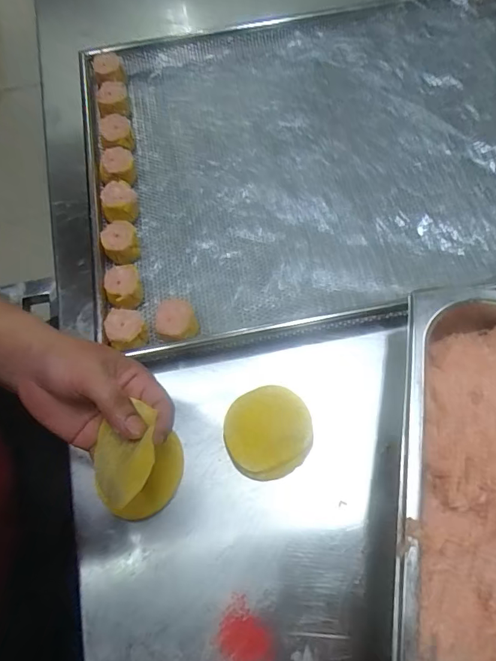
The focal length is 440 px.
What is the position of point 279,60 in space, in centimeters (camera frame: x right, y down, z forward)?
(3.9, -33.3, 54.6)

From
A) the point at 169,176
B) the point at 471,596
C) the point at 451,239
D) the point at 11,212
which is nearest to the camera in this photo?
the point at 471,596

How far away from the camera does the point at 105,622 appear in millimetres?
361

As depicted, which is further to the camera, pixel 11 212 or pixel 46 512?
pixel 11 212

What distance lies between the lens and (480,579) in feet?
1.118

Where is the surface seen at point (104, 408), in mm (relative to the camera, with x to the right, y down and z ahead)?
(-95, 51, 293)

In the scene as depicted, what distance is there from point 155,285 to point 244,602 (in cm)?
30.4

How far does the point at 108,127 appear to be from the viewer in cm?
50.6

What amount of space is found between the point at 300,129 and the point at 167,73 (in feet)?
0.616

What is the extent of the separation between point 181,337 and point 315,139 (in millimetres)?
285

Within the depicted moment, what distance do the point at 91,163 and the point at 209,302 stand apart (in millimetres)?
203

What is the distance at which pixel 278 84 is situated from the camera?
0.538 meters

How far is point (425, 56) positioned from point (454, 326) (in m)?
0.358

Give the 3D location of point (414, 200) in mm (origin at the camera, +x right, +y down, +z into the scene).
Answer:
(184, -143, 489)

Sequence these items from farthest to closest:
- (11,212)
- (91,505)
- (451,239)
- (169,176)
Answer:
(11,212), (169,176), (451,239), (91,505)

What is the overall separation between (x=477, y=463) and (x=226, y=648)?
9.77 inches

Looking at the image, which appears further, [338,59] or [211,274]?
[338,59]

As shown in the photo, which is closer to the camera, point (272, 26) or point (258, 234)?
point (258, 234)

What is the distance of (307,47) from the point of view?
21.73 inches

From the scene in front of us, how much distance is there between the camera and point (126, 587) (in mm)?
372

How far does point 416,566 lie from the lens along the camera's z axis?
31.0 centimetres

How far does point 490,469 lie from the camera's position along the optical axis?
34.9 cm

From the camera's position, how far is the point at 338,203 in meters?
0.482
